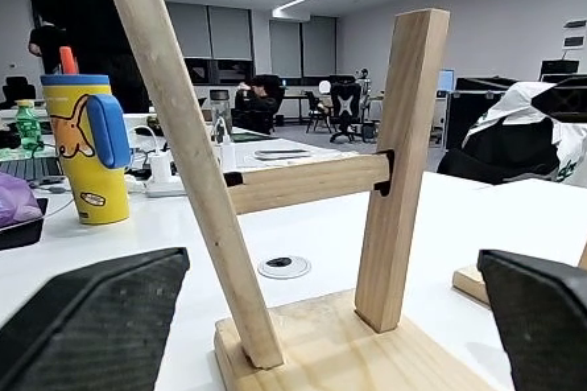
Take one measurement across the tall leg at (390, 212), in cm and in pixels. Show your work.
Actual span: about 20.5 cm
Edge pixels: (372, 328), (423, 11)
Span in the image = sqrt((423 - 372)^2 + (328 - 11)^2) = 321 px
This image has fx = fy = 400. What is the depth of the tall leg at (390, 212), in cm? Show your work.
Distance = focal length * actual span / span in the image = 400 * 20.5 / 321 = 25.5 cm
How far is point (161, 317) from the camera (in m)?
0.08
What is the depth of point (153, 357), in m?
0.08
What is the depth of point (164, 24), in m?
0.18
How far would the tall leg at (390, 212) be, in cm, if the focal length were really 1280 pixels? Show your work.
Distance = focal length * actual span / span in the image = 1280 * 20.5 / 321 = 81.7 cm
